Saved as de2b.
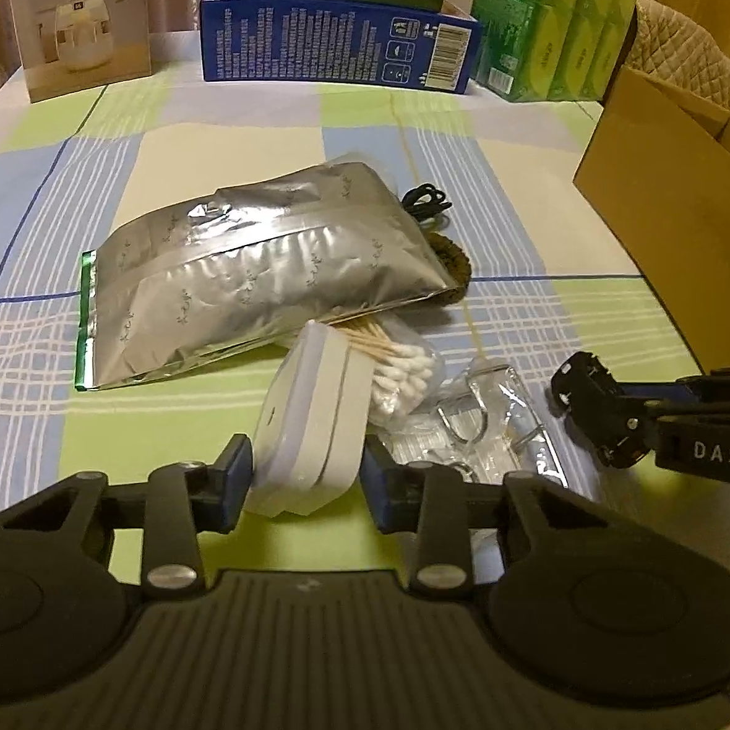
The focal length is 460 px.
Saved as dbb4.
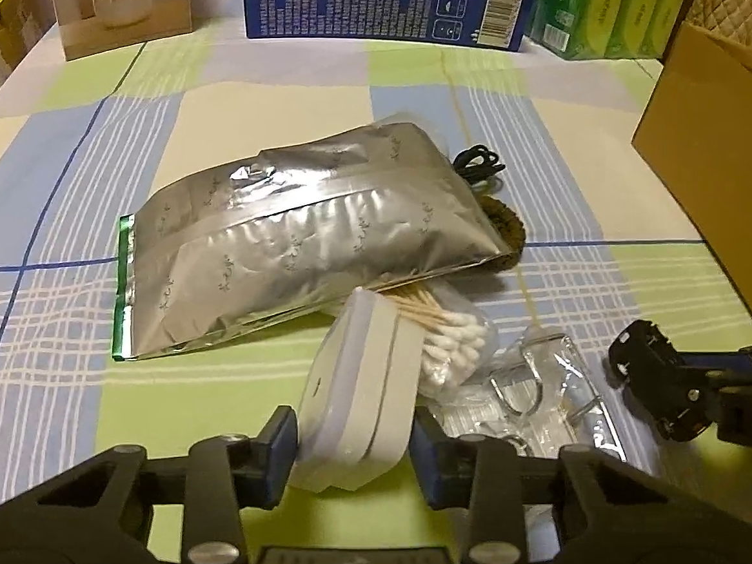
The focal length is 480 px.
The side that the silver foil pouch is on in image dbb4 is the left.
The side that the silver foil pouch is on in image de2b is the left.
